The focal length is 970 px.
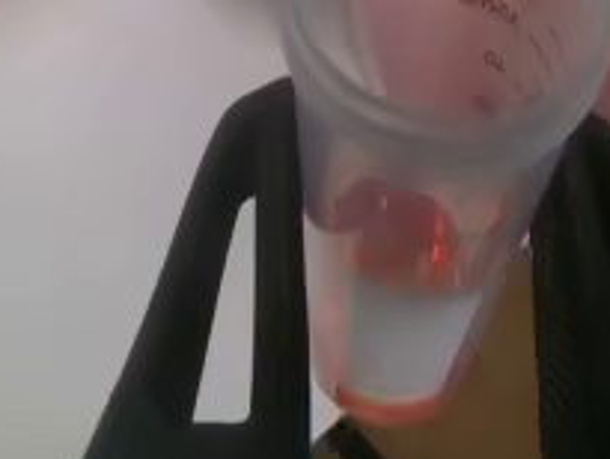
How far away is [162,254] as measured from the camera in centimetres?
30.8

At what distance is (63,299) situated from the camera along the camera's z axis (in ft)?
0.978

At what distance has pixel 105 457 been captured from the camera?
0.082 m

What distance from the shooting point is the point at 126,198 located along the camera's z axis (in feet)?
0.957

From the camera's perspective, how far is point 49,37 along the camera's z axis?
0.255m

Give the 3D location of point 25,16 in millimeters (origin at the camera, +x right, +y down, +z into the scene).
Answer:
(-72, -55, 249)

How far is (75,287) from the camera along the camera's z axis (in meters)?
0.298

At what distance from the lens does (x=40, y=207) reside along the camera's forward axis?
278 mm

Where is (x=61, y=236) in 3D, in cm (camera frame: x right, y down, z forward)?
(-7.1, 0.2, 28.7)

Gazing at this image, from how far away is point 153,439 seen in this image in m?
0.083

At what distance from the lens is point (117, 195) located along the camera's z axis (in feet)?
0.951

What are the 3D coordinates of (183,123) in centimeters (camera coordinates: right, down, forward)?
(-3.6, -3.2, 28.8)

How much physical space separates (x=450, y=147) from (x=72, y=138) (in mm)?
192
